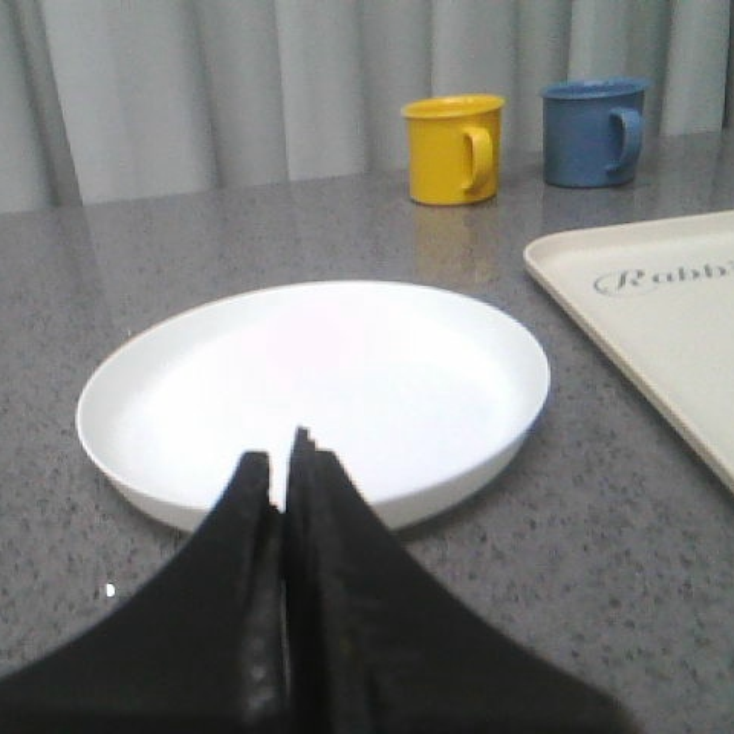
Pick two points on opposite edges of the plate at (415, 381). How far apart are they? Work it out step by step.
Actual size ≈ 17.4 cm
Opposite edges: (76, 408), (543, 401)
Size in pixels = √((543 − 76)² + (408 − 401)²) = 467 px
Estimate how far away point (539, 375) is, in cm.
28.2
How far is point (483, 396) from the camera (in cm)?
30.0
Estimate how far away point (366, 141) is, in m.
0.707
